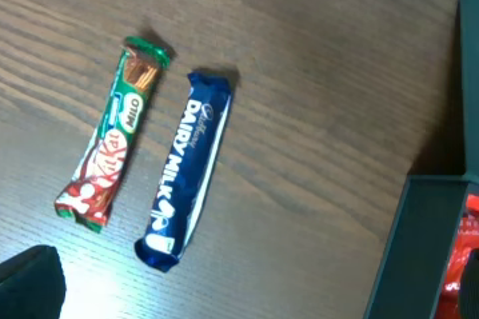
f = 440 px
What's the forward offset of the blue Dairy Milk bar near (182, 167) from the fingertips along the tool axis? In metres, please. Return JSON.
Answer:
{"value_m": 0.190}
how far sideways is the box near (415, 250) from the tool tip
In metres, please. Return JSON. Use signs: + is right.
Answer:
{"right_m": 0.111}
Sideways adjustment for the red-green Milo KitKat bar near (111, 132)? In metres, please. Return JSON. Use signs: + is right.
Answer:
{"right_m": -0.103}
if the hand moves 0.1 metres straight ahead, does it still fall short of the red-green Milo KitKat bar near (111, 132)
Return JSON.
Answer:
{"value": true}
